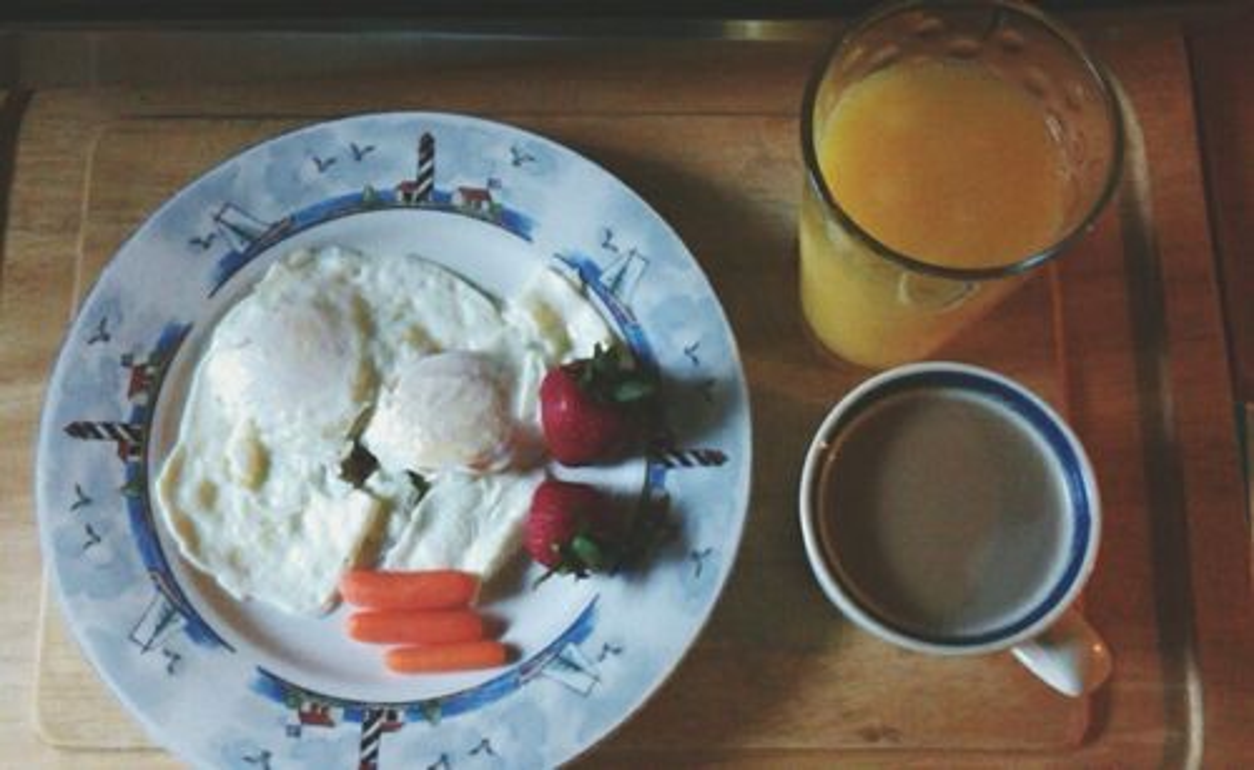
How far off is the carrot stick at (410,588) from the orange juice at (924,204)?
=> 21.0 cm.
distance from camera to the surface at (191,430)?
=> 63.5 cm.
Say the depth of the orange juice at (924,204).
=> 58.9 cm.
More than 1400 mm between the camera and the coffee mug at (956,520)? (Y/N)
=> N.
